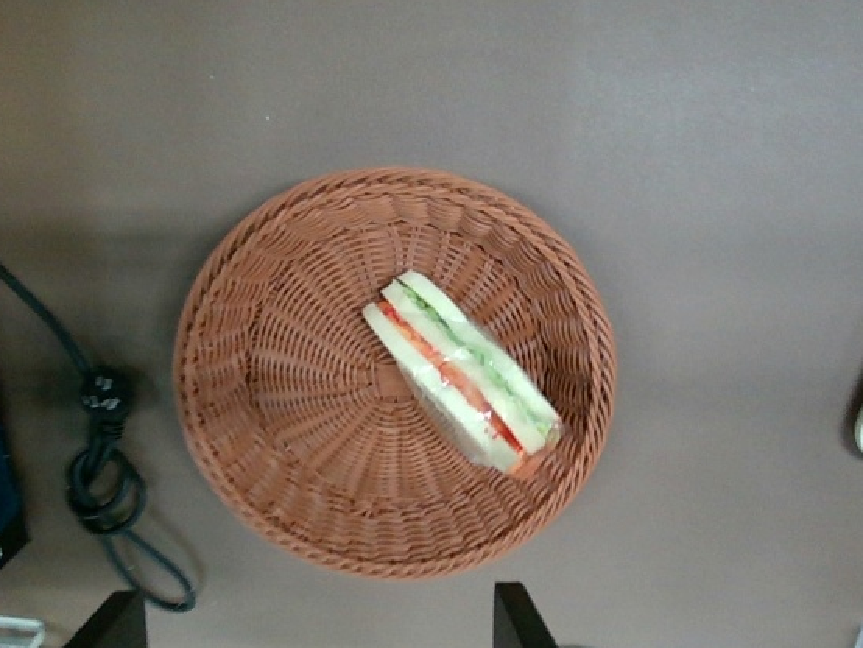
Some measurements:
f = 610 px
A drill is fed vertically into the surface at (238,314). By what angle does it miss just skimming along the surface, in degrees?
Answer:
About 29 degrees.
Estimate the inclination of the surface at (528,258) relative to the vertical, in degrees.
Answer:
About 28 degrees.
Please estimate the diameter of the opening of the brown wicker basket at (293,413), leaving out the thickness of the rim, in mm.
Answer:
About 273mm.
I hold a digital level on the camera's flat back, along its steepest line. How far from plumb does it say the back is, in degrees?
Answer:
About 75 degrees.
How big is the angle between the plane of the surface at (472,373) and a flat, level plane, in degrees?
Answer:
About 47 degrees.
